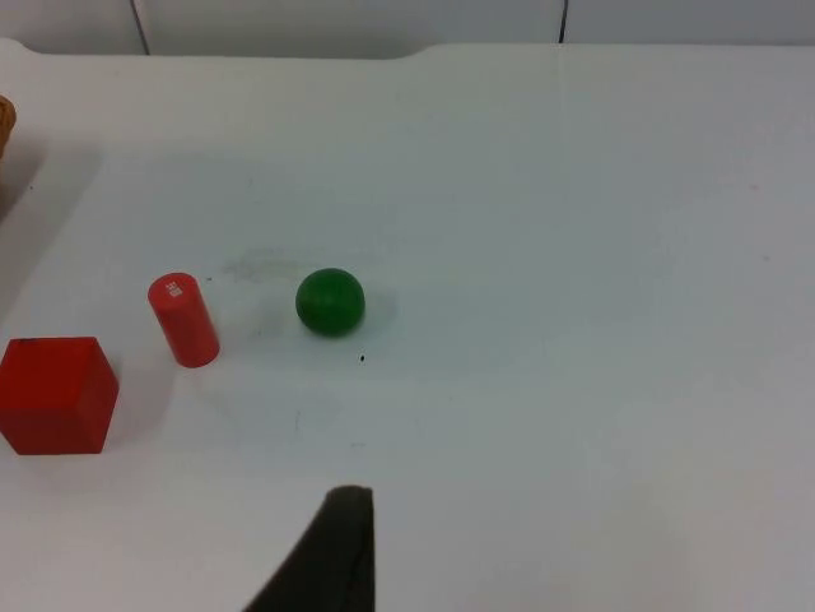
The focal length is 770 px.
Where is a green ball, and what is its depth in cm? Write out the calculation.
Location: (329, 300)
Edges: (296, 302), (364, 302)
Apparent span = 364 − 296 = 68 px
Actual span ≈ 4.3 cm
Distance from the camera = focal length × actual span ÷ apparent span = 770 × 4.3 ÷ 68 = 48.7 cm
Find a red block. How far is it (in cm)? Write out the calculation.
Location: (57, 381)
Edges: (59, 338), (59, 453)
Apparent span = 453 − 338 = 115 px
Actual span ≈ 6.6 cm
Distance from the camera = focal length × actual span ÷ apparent span = 770 × 6.6 ÷ 115 = 44.2 cm
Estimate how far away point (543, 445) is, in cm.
45.1
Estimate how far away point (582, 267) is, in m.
0.545
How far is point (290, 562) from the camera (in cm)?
8.9
